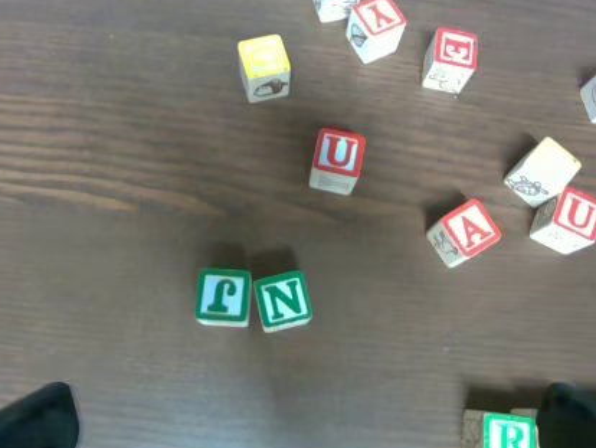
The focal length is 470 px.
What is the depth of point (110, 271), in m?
0.299
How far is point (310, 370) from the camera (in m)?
0.293
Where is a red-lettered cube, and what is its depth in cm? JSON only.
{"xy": [464, 232], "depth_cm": 29.1}
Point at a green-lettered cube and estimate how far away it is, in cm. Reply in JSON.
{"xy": [223, 285], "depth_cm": 27.2}
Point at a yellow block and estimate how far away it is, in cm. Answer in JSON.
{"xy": [262, 51], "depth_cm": 31.3}
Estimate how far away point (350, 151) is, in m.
0.299
